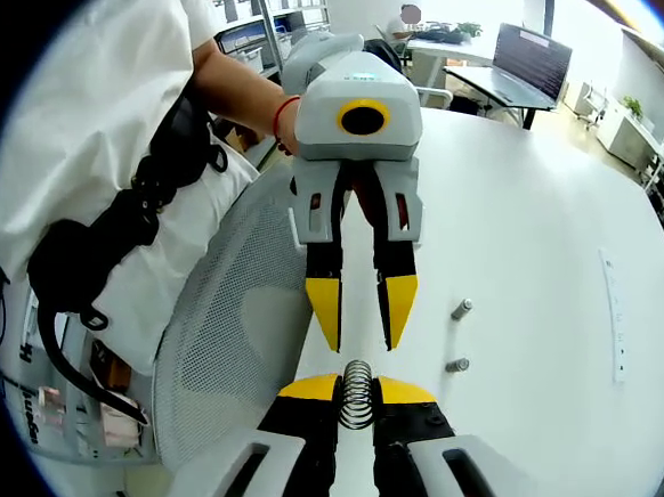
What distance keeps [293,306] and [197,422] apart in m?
0.225

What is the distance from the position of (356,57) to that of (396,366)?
1.067 ft

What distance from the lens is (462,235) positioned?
1.203ft

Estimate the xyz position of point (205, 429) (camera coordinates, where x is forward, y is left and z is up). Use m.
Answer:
(0.192, 0.151, -0.202)

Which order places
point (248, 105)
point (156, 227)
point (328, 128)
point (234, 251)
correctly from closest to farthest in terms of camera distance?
point (328, 128) < point (156, 227) < point (248, 105) < point (234, 251)

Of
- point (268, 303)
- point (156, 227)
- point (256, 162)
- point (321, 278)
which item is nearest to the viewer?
point (321, 278)

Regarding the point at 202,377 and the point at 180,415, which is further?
the point at 202,377

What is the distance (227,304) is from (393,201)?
0.813 feet

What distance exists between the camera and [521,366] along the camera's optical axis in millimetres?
234

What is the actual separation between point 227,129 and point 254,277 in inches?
59.38

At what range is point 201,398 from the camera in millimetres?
210

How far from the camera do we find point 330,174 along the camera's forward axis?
6.09 inches

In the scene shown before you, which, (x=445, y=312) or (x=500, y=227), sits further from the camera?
(x=500, y=227)

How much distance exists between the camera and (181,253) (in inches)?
7.90

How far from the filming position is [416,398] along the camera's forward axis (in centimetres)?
7.8

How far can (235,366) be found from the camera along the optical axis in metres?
0.272

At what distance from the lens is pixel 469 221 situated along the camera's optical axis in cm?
37.8

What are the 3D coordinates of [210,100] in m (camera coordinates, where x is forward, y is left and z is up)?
(0.231, 0.153, 0.183)

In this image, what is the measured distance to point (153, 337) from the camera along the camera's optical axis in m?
0.190

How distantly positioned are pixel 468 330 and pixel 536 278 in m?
0.165

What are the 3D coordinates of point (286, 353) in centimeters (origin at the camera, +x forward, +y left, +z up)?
(33.8, 7.0, -15.8)

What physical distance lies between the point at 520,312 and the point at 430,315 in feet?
0.495

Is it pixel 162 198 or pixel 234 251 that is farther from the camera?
pixel 234 251
